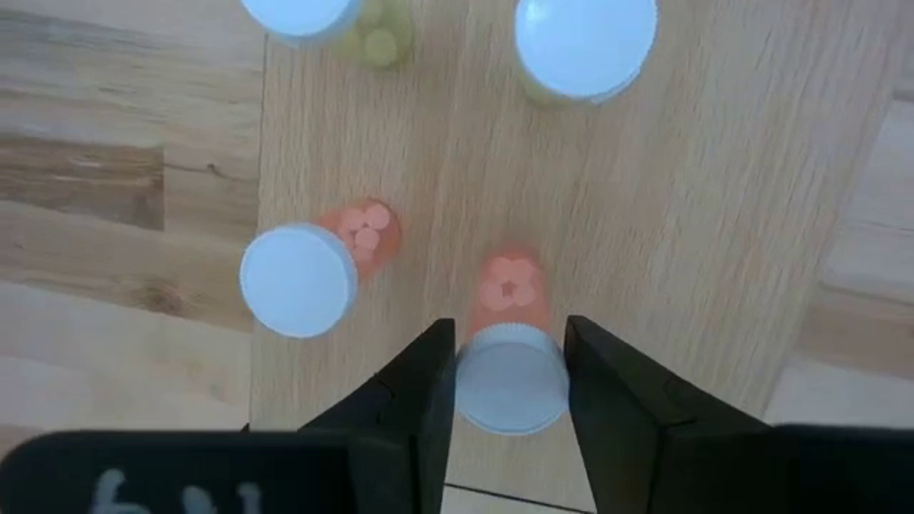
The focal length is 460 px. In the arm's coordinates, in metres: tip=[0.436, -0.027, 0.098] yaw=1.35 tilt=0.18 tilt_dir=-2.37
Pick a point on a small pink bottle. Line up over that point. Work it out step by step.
Small pink bottle: pixel (511, 373)
Where the gripper would land: (506, 338)
Error right in the image ≈ 0.002 m
Error up in the image ≈ -0.002 m
Image right, in the arm's axes = (cos(yaw), sin(yaw)) = (cos(1.35), sin(1.35)) = (0.219, 0.976)
Image up, in the arm's axes = (-sin(yaw), cos(yaw)) = (-0.976, 0.219)
Move = error right × image right + error up × image up = 0.002 × (0.219, 0.976) + (-0.002) × (-0.976, 0.219) = (0.002, 0.002) m
New position = tip + move = (0.436, -0.027) + (0.002, 0.002) = (0.438, -0.025) m
Distance to move = √(0.002² + 0.002²) = 0.003 m
Lined up already (within 0.02 m)? 0.003 < 0.02, so yes
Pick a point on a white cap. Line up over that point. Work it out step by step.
White cap: pixel (300, 273)
Where the gripper would land: (506, 338)
Error right in the image ≈ -0.045 m
Error up in the image ≈ 0.015 m
Image right, in the arm's axes = (cos(yaw), sin(yaw)) = (cos(1.35), sin(1.35)) = (0.219, 0.976)
Image up, in the arm's axes = (-sin(yaw), cos(yaw)) = (-0.976, 0.219)
Move = error right × image right + error up × image up = -0.045 × (0.219, 0.976) + 0.015 × (-0.976, 0.219) = (-0.024, -0.041) m
New position = tip + move = (0.436, -0.027) + (-0.024, -0.041) = (0.412, -0.068) m
Distance to move = √((-0.024)² + (-0.041)²) = 0.048 m
Lined up already (within 0.02 m)? 0.048 ≥ 0.02, so no
